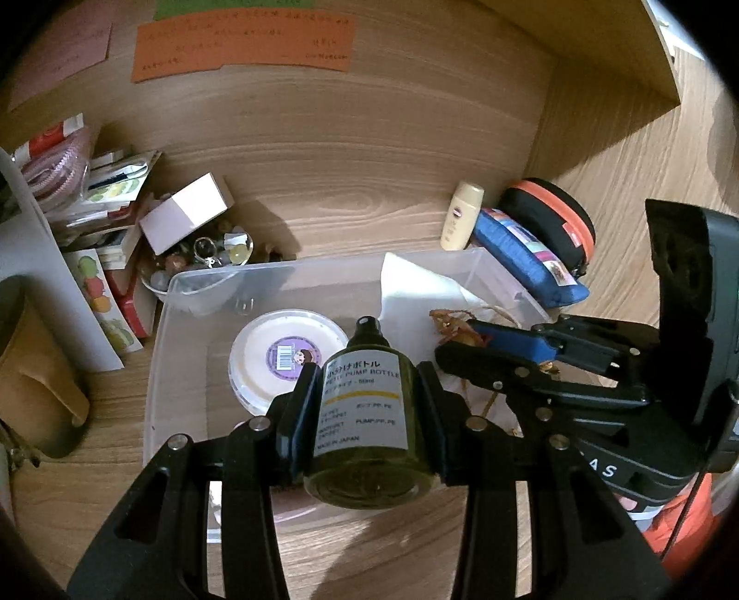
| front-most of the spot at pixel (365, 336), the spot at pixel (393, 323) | The spot at pixel (365, 336) |
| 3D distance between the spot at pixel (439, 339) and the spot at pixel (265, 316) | 11 centimeters |
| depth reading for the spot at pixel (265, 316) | 15 centimeters |
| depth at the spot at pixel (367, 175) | 30 centimeters |
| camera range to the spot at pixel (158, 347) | 12 centimeters |
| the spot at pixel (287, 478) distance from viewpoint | 6 centimeters |
